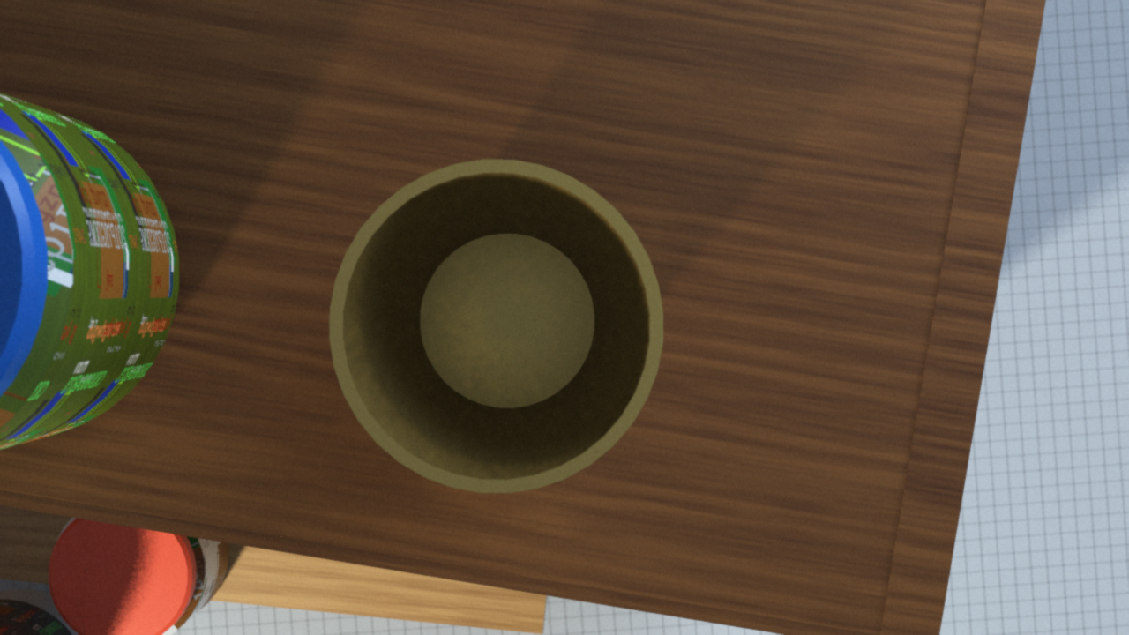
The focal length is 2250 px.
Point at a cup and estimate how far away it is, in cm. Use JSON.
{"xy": [496, 325], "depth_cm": 58.6}
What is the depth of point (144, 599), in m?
1.051
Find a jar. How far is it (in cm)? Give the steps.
Pixel: (131, 578)
Endpoints: (48, 571), (211, 598)
Size in pixels = √((211 - 48)² + (598 - 571)²) = 165 px
Physical size ≈ 8.2 cm
Depth = focal length · physical size / size in pixels = 2250 · 8.2 / 165 = 111.8 cm
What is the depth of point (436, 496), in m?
0.591
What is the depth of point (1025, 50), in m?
0.589
